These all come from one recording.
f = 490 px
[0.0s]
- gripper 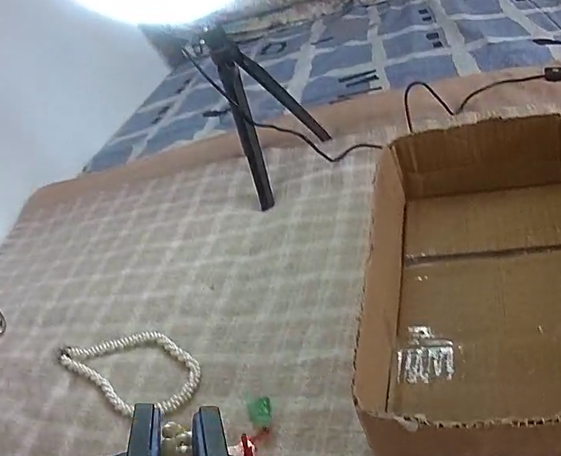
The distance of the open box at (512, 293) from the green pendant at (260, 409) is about 19.6 cm.
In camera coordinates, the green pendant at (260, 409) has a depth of 32.0 cm.
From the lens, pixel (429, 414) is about 26.7 cm away.
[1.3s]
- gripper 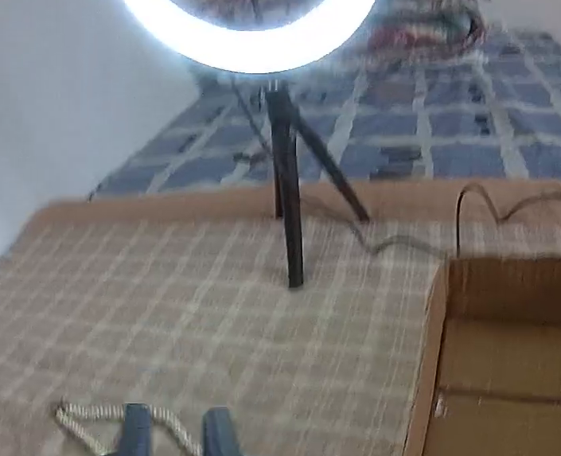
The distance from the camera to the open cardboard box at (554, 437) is 28.6 cm.
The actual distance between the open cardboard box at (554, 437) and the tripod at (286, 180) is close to 33.8 cm.
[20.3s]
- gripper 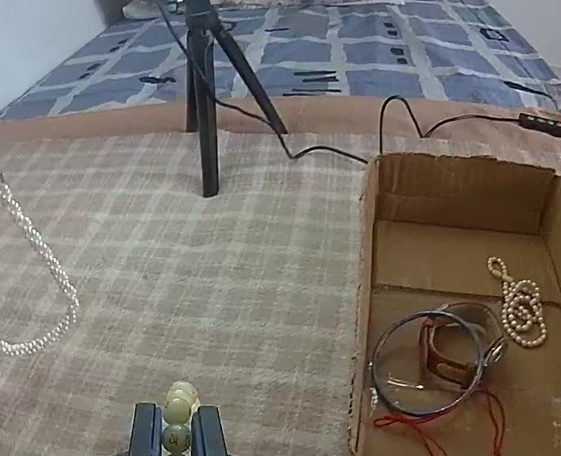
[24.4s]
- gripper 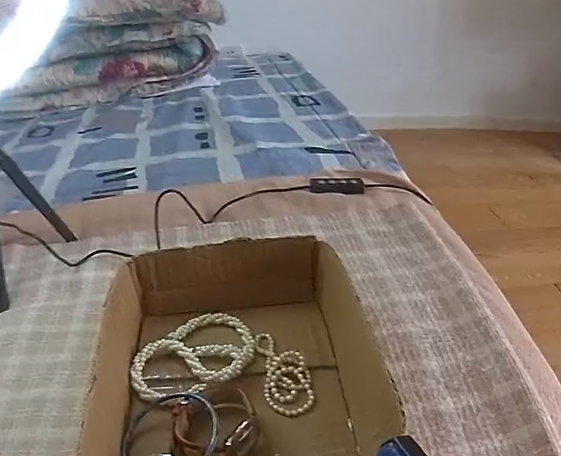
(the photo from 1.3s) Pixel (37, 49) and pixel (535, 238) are 83.2 cm apart.
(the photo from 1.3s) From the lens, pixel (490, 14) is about 140.6 cm away.
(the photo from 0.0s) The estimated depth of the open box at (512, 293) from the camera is 31.6 cm.
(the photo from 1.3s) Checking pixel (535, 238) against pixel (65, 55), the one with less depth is pixel (535, 238).
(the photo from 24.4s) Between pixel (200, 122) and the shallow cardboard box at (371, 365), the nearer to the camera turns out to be the shallow cardboard box at (371, 365).
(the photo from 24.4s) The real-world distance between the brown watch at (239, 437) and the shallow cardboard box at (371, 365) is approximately 9.4 cm.
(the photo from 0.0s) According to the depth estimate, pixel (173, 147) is 80.1 cm from the camera.
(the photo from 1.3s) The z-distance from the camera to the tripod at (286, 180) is 49.3 cm.
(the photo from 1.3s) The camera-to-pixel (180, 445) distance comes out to 34.8 cm.
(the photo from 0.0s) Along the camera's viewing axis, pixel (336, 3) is 114.7 cm out.
